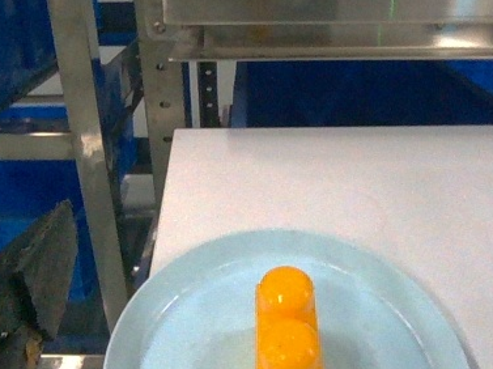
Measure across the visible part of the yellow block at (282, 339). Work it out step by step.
True size ≈ 3.0 cm
Opposite edges: (255, 339), (319, 339)
Size in the image = 319 - 255 = 64 px
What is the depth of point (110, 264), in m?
0.74
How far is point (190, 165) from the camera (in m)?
0.44
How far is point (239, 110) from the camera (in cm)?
64.4
